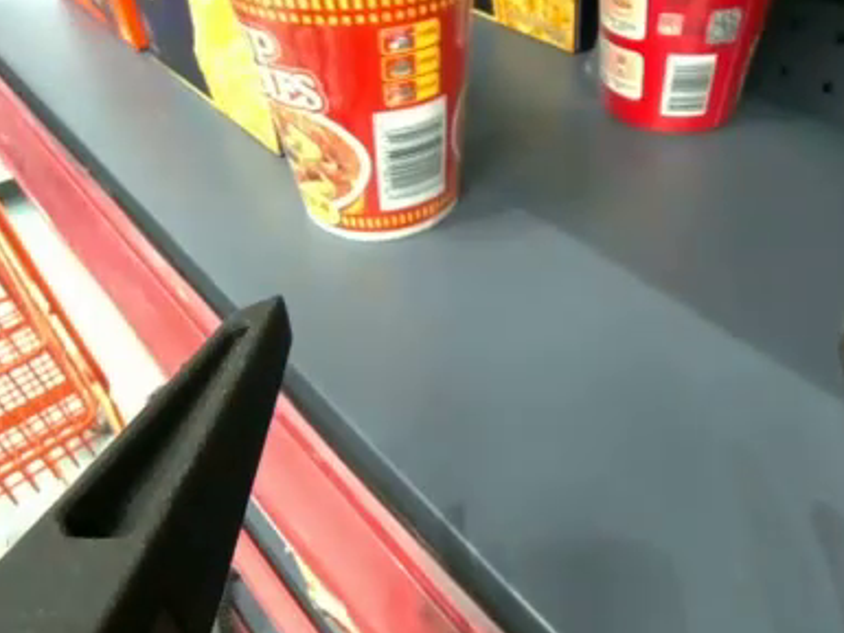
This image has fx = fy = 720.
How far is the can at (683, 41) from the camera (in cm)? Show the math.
Physical size ≈ 6.6 cm
Opposite edges: (601, 41), (757, 41)
Apparent size = 757 − 601 = 156 px
Depth = focal length × physical size ÷ apparent size = 720 × 6.6 ÷ 156 = 30.5 cm
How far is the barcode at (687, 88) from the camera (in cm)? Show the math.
Physical size ≈ 2.4 cm
Opposite edges: (684, 115), (692, 56)
Apparent size = √((692 − 684)² + (115 − 56)²) = 60 px
Depth = focal length × physical size ÷ apparent size = 720 × 2.4 ÷ 60 = 28.8 cm
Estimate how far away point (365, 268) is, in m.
0.253
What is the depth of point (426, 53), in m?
0.223
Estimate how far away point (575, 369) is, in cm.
21.4
